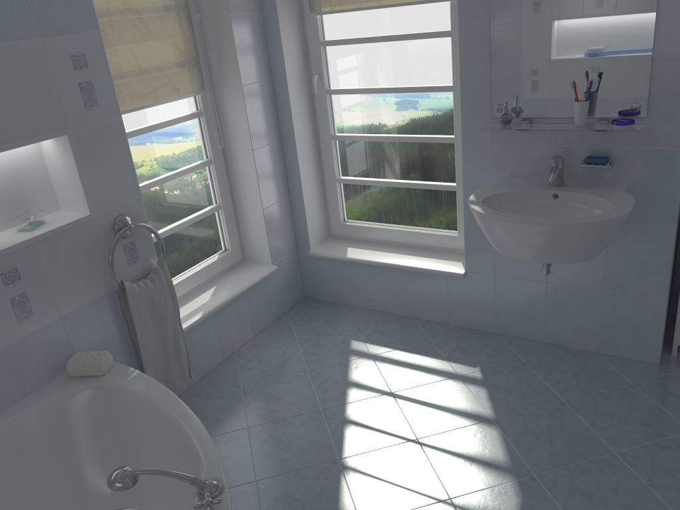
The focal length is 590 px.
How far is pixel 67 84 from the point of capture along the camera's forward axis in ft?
7.17

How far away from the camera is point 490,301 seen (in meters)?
3.01

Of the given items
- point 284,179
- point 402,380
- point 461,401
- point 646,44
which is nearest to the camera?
point 646,44

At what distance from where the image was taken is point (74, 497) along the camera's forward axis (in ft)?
7.08

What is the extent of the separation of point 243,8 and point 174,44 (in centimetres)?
40

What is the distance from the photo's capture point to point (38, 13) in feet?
6.78

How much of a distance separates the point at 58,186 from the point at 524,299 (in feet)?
7.13

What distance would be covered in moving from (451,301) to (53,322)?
191cm

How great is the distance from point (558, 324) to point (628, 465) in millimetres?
832

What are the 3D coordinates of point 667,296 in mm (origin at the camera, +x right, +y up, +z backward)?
(1416, -180, -2550)

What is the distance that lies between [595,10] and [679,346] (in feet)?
5.24

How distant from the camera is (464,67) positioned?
2616mm

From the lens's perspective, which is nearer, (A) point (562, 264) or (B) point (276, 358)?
(A) point (562, 264)

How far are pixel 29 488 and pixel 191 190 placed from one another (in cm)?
155

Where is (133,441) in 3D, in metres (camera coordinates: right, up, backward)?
(-0.77, -0.69, -2.18)

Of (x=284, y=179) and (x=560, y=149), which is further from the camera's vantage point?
(x=284, y=179)

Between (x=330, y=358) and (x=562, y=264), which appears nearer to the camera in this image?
(x=562, y=264)

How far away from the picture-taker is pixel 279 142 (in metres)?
3.30

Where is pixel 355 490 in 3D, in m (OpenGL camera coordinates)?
(0.06, -0.88, -2.19)

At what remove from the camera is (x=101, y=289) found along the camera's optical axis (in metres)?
2.42

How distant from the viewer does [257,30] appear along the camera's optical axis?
3039 mm

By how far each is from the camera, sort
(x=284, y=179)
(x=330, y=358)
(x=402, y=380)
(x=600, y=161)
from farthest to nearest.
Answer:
(x=284, y=179)
(x=330, y=358)
(x=402, y=380)
(x=600, y=161)

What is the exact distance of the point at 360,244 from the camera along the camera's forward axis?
3.52 meters
